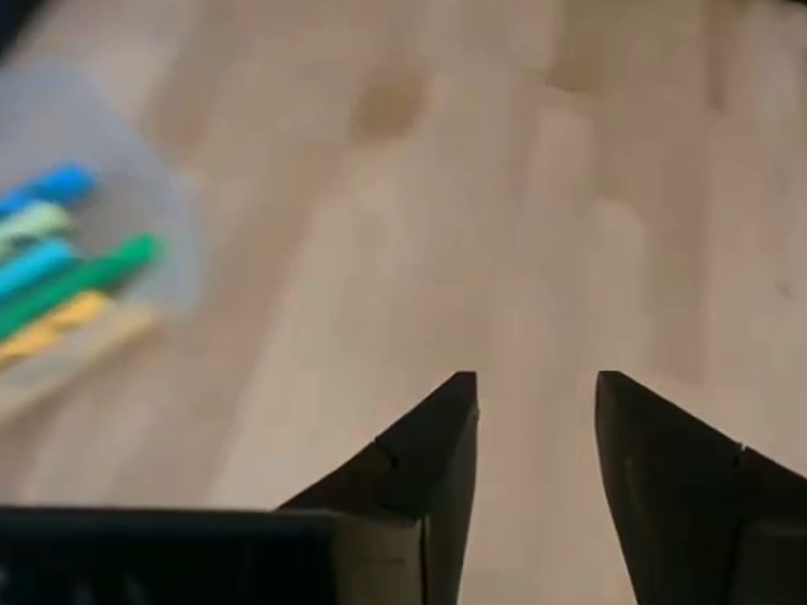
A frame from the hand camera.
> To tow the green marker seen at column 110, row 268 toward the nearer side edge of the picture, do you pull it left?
yes
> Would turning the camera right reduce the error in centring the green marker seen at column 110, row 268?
no
